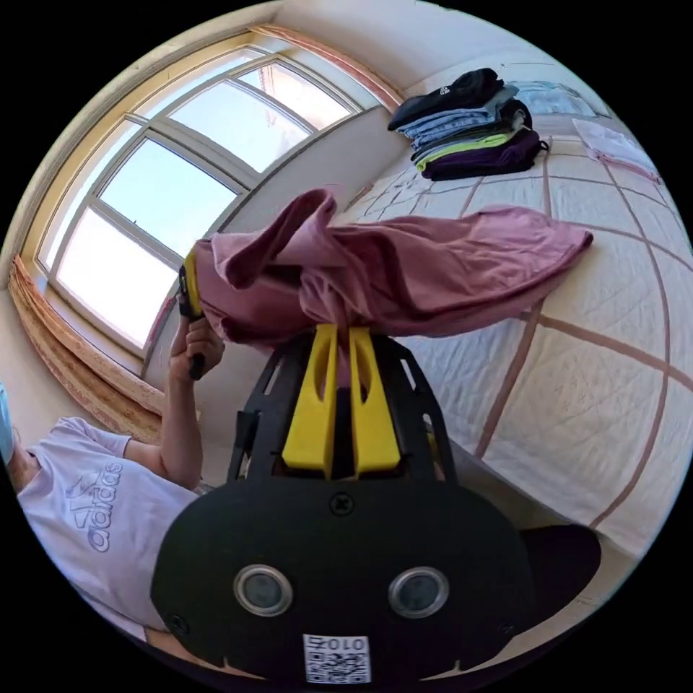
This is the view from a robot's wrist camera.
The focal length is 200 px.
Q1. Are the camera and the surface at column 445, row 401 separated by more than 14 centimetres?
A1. yes

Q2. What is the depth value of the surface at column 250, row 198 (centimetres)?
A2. 89.8 centimetres

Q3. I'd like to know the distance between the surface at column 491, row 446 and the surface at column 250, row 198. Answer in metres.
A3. 1.436 metres

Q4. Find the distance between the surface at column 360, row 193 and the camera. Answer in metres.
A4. 1.078 metres

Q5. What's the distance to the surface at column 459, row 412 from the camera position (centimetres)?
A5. 21.0 centimetres

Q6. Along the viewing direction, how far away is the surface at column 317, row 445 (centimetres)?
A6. 6.4 centimetres

